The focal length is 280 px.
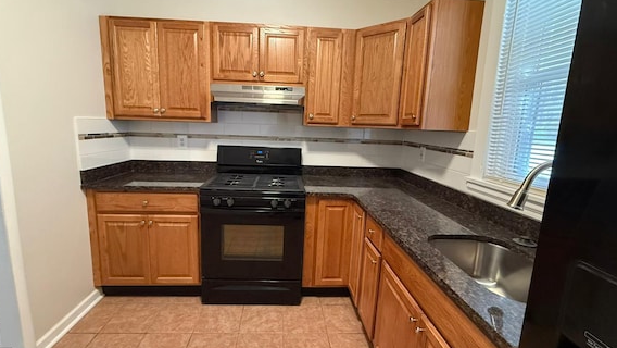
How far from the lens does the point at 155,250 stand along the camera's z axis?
6.97 ft

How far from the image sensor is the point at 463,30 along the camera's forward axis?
1754 mm

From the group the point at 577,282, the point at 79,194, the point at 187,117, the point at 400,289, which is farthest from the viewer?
the point at 187,117

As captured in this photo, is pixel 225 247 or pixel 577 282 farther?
pixel 225 247

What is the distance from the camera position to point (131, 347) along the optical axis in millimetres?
1726

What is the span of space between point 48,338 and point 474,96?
3035 millimetres

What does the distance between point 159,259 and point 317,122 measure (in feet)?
5.49

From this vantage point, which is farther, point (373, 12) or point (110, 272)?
point (373, 12)

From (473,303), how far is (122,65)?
2.65 meters

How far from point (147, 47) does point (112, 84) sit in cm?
40

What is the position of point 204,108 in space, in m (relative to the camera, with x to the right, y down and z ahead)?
(-0.86, -0.54, 2.27)

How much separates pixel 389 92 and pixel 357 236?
111cm

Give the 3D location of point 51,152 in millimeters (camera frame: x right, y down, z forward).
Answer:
(-1591, -131, 1668)

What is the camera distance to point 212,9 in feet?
7.83

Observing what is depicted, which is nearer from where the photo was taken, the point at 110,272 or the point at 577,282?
the point at 577,282

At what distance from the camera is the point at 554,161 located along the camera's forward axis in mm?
491

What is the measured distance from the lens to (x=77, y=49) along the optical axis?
187 centimetres

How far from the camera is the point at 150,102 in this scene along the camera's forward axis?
7.31ft

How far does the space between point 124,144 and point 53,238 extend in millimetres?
999

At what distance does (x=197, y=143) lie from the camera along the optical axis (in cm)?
259

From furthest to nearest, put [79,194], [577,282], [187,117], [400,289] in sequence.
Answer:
[187,117] > [79,194] > [400,289] > [577,282]

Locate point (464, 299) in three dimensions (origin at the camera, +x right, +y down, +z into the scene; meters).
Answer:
(0.47, 0.38, 0.88)

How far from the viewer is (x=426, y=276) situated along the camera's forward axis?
3.64ft
